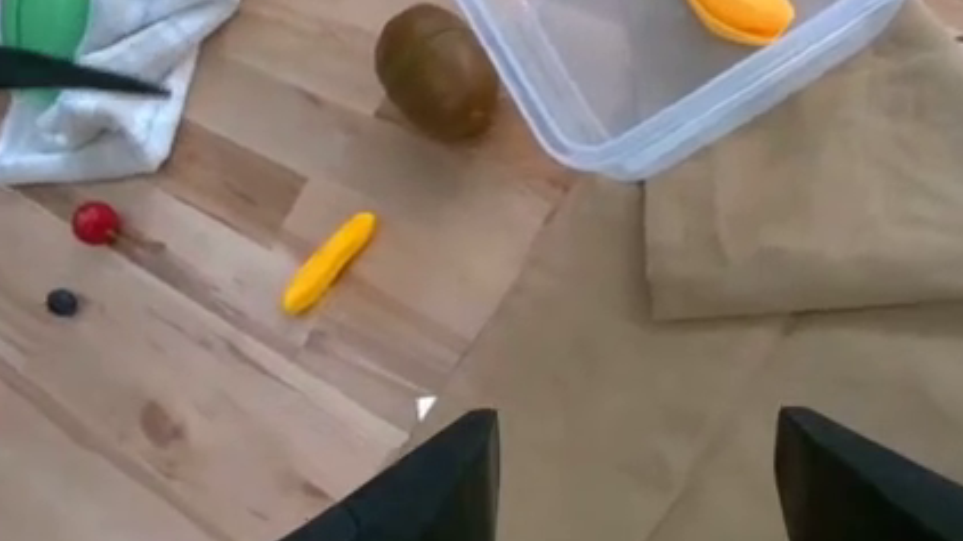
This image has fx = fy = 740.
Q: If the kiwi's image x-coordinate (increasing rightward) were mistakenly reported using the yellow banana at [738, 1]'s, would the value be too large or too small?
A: Too large.
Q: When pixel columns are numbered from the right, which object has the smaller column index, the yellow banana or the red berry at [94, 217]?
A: The yellow banana.
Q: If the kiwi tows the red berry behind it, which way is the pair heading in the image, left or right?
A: Right.
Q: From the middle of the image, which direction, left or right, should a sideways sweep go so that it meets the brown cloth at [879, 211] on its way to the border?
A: Right.
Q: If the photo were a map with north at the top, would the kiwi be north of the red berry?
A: Yes.
